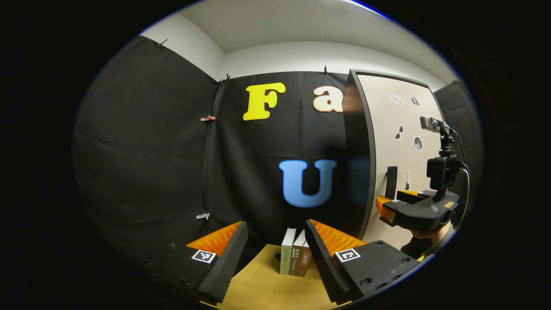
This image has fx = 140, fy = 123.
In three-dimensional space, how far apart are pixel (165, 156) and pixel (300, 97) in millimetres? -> 909 millimeters
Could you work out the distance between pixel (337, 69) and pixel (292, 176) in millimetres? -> 1047 millimeters
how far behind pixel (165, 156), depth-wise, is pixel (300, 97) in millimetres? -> 353 millimeters
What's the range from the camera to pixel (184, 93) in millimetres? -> 584 millimeters
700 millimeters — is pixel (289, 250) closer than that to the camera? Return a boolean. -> true
